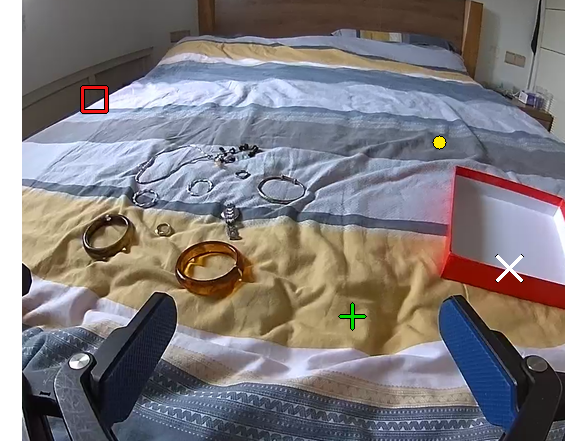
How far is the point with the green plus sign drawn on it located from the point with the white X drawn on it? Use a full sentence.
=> The vector from the point with the green plus sign drawn on it to the point with the white X drawn on it has a length of 22.3 centimetres.
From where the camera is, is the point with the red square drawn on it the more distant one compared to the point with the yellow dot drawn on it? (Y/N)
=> Y
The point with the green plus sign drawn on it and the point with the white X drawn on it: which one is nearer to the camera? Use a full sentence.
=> Comparing the point with the green plus sign drawn on it with the point with the white X drawn on it, the nearer to the camera is the point with the green plus sign drawn on it.
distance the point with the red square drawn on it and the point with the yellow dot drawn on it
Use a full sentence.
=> The point with the red square drawn on it and the point with the yellow dot drawn on it are 188.9 centimetres apart.
